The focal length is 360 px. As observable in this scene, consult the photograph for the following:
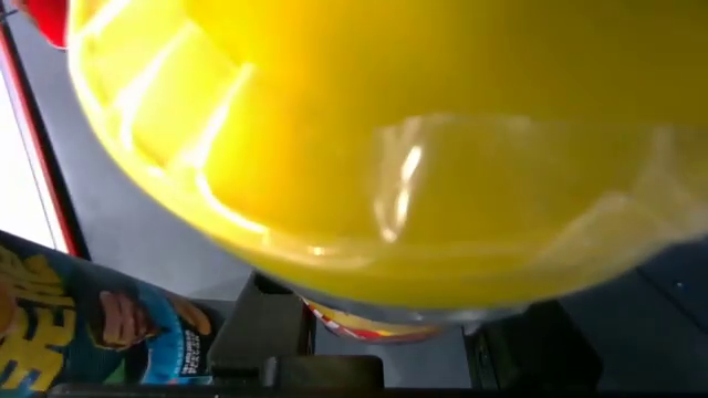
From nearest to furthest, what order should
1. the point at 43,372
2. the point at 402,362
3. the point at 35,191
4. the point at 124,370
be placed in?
the point at 43,372, the point at 124,370, the point at 402,362, the point at 35,191

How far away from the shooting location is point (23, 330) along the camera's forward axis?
0.105 m

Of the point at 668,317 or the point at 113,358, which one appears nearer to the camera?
the point at 113,358

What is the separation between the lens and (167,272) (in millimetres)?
239

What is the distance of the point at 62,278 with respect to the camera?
0.126 m

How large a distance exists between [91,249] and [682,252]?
1.176ft

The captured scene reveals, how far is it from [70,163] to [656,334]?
415 millimetres

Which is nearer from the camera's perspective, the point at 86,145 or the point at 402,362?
the point at 402,362

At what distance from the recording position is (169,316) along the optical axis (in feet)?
0.580

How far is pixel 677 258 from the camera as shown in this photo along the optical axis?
0.193 metres

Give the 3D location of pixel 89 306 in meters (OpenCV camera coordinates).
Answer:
(-0.094, 0.038, 0.130)

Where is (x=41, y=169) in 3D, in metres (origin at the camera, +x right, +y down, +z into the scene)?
(-0.244, -0.026, 0.286)

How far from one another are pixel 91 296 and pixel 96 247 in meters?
0.143

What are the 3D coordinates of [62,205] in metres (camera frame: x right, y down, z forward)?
(-0.214, 0.002, 0.269)

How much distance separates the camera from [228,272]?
236mm

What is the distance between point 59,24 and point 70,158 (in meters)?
0.126

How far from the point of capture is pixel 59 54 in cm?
34.4

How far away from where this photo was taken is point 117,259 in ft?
0.808

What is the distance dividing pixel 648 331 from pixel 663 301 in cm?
2.1

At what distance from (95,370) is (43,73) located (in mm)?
334

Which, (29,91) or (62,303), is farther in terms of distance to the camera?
(29,91)

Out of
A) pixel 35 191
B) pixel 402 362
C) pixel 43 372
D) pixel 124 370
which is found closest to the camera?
pixel 43 372

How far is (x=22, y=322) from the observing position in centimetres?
10.6
